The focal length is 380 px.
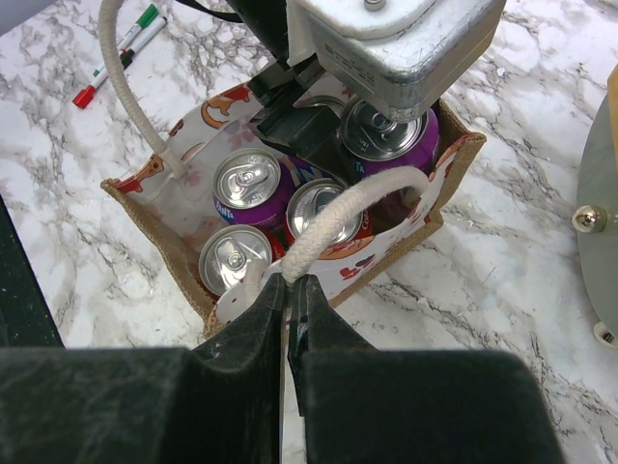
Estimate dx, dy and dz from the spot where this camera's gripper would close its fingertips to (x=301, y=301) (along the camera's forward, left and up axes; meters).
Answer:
(-0.037, -0.004, -0.002)

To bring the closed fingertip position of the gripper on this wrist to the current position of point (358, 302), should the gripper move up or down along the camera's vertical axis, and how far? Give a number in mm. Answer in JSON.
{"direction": "down", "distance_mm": 46}

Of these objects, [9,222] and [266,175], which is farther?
[9,222]

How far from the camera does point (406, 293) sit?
353 mm

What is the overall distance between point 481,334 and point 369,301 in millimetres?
101

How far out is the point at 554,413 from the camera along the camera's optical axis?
11.79 inches

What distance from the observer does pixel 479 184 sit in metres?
0.382

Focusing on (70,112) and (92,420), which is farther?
(70,112)

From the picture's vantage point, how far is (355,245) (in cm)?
22.9

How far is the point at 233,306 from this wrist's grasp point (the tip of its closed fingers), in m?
0.088

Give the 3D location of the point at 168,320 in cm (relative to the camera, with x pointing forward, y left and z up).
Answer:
(38.0, 14.3, -8.7)

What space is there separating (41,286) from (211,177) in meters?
0.262

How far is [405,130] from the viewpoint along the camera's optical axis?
0.229m

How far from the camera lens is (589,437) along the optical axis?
290mm

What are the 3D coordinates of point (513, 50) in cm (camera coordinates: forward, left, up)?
(43.6, -23.5, 21.2)

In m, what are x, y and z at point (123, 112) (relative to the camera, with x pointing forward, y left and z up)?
(0.498, 0.248, 0.160)

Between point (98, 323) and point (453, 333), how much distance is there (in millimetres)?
350

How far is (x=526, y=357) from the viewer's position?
1.042ft

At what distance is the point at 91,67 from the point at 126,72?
0.210ft

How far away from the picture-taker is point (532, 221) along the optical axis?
0.359m

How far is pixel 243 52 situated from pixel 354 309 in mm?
369

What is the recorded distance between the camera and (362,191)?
0.478 feet

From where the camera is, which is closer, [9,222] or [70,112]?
[9,222]

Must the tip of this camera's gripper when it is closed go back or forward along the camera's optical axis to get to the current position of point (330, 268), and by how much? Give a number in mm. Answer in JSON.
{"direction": "forward", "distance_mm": 98}

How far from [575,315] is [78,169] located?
0.562 metres

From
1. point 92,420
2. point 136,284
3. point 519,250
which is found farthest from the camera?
point 136,284

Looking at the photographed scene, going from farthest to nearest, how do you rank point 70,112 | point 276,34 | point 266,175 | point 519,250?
1. point 70,112
2. point 519,250
3. point 266,175
4. point 276,34
